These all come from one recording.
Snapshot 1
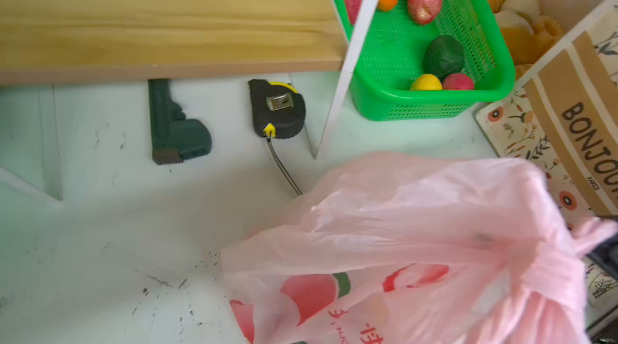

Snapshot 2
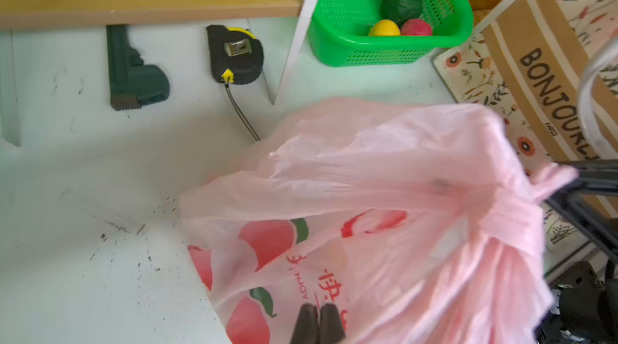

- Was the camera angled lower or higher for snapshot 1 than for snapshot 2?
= higher
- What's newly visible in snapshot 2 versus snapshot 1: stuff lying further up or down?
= down
